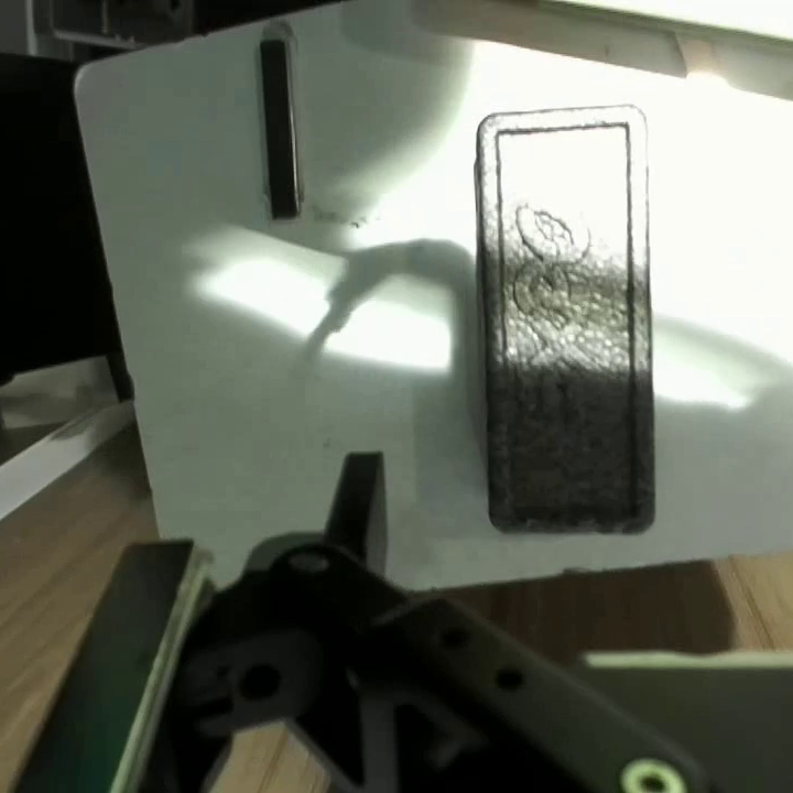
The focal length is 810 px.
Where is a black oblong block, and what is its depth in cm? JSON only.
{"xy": [568, 332], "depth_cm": 25.2}
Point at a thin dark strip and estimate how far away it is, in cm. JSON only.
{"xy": [282, 127], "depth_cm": 27.5}
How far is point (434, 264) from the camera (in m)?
0.27
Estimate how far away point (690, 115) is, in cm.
25.1
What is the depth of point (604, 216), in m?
0.24
